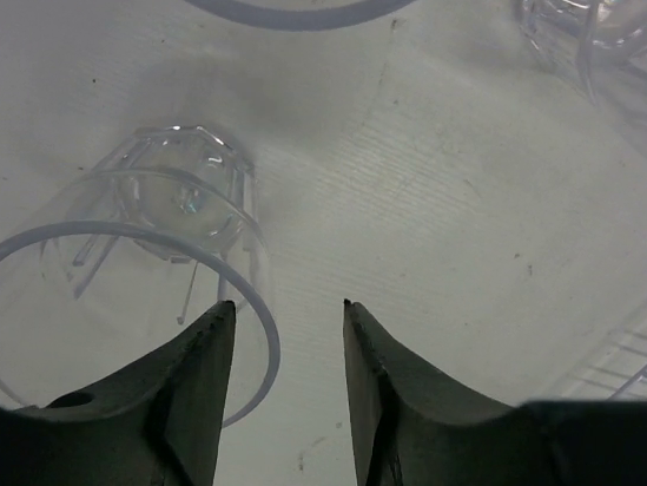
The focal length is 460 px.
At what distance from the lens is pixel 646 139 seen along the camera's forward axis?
0.191m

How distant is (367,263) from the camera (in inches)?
8.66

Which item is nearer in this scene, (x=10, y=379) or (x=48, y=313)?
(x=48, y=313)

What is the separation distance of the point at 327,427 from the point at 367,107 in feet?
0.682

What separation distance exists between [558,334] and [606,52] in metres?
0.149

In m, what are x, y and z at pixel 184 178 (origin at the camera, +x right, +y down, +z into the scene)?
(-0.056, -0.026, 0.183)

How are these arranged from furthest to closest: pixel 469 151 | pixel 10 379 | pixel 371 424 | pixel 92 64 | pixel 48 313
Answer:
pixel 10 379 → pixel 48 313 → pixel 469 151 → pixel 92 64 → pixel 371 424

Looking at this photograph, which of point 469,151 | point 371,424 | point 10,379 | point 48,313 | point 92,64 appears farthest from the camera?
point 10,379

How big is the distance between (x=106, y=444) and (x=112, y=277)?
0.178 metres

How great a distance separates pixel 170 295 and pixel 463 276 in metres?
0.144

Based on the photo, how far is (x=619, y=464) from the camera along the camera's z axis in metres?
0.031

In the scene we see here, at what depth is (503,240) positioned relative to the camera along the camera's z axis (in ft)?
0.709

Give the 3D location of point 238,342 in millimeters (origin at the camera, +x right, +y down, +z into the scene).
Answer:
(-45, 53, 243)

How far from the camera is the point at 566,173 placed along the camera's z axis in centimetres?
19.8

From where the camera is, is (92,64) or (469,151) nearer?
(92,64)

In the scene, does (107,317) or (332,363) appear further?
(332,363)

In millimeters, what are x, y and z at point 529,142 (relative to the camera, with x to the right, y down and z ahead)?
(84, -41, 189)

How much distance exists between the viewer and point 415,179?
0.196 metres

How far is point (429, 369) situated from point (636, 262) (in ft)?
0.636

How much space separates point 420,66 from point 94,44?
0.116 m

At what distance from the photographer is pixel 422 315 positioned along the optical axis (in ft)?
0.792

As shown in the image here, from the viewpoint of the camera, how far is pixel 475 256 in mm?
221

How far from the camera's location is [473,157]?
7.55 inches
